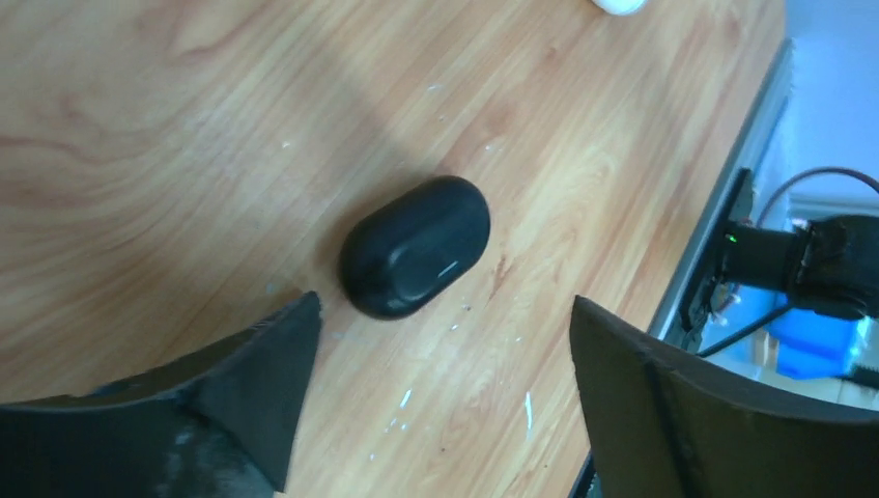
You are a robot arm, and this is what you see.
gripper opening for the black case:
1.4in.
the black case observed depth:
5.9in.
